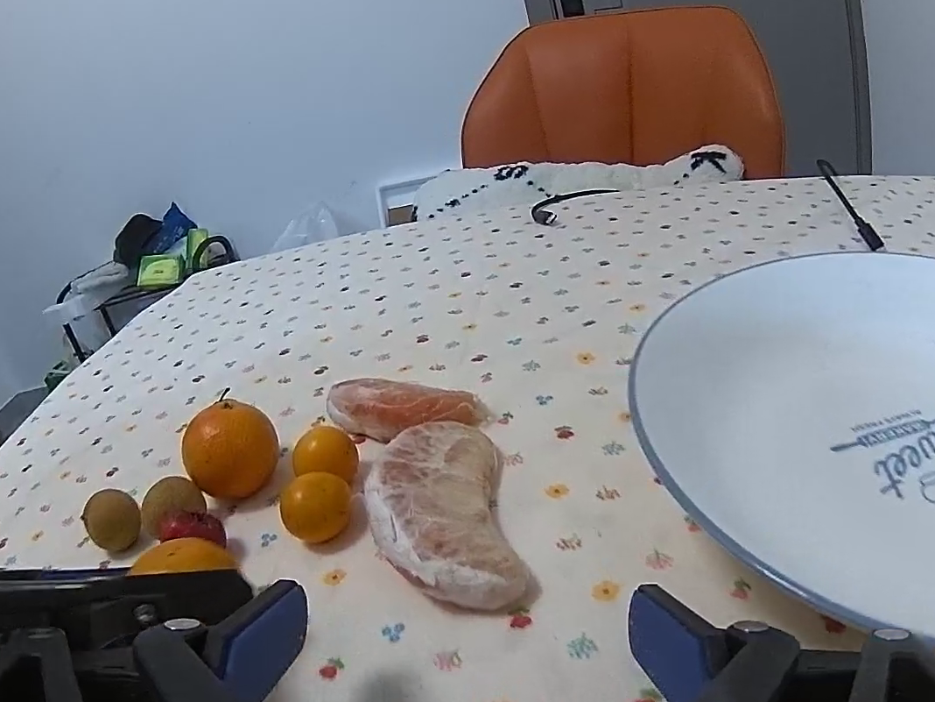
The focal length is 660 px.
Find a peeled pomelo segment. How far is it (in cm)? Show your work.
Position in the image: (430, 484)
Opposite edges: (374, 539), (490, 509)
Apparent size = √((490 − 374)² + (539 − 509)²) = 120 px
True size ≈ 3.8 cm
Depth = focal length × true size / apparent size = 660 × 3.8 / 120 = 20.9 cm
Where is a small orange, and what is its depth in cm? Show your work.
Position in the image: (323, 448)
Opposite edges: (294, 447), (358, 457)
Apparent size = √((358 − 294)² + (457 − 447)²) = 65 px
True size ≈ 2.4 cm
Depth = focal length × true size / apparent size = 660 × 2.4 / 65 = 24.4 cm
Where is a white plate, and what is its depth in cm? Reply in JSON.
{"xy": [917, 440], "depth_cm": 18.8}
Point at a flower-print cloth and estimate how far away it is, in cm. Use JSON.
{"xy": [523, 314], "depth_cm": 34.1}
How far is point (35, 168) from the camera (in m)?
1.745
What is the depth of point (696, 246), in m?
0.374
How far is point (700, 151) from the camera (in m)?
0.726
